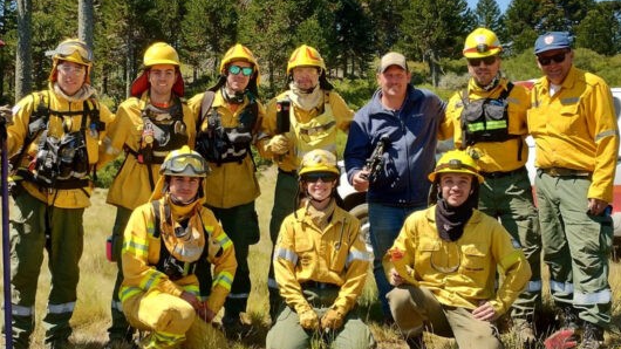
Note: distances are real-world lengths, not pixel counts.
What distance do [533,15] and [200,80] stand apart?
4475 centimetres

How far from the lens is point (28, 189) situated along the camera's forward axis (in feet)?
13.2

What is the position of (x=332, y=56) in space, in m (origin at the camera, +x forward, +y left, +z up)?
(33.05, -1.26, 7.00)

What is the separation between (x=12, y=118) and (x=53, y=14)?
130ft

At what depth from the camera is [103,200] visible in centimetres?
1435

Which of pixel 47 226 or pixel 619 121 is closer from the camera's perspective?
pixel 47 226

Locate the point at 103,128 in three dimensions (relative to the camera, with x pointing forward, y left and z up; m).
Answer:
(4.23, 1.61, 0.36)

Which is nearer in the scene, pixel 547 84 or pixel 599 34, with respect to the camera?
pixel 547 84

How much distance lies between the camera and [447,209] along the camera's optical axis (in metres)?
3.88

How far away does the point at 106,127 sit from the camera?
4282 mm

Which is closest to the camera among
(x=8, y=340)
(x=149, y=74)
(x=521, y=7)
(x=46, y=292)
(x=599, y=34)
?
(x=8, y=340)

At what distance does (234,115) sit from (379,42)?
42.3m

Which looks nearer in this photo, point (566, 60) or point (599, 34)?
point (566, 60)

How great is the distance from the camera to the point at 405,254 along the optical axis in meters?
3.99

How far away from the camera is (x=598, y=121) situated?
4.13 meters

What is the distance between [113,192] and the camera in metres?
4.36

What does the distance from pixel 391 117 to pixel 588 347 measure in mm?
2174

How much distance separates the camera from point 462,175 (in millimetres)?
3807

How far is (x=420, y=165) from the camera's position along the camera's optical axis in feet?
14.6

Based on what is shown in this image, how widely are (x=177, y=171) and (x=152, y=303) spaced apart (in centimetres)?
91

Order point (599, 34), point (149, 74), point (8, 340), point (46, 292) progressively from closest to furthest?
point (8, 340) → point (149, 74) → point (46, 292) → point (599, 34)

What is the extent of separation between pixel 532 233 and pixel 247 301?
2644 mm

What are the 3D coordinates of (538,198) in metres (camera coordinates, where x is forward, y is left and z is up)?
(4.56, -1.82, -0.19)
